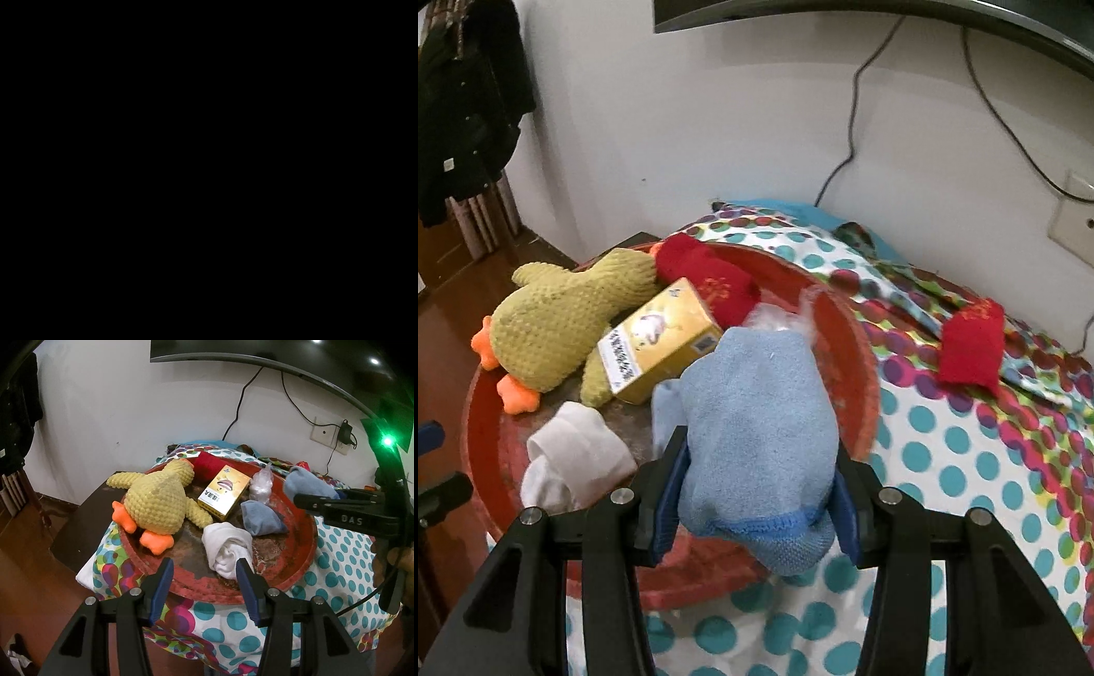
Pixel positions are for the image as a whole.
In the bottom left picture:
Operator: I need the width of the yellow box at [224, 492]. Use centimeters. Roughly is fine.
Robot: I'd estimate 6 cm.
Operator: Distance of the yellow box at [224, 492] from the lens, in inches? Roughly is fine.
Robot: That's 10 in.
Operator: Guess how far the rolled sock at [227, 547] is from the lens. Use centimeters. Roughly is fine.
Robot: 17 cm, roughly.
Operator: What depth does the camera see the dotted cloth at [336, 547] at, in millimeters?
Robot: It's 232 mm away.
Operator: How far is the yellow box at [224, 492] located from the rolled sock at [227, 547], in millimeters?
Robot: Best guess: 103 mm.
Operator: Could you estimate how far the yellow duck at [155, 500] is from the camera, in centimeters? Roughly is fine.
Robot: About 18 cm from the camera.
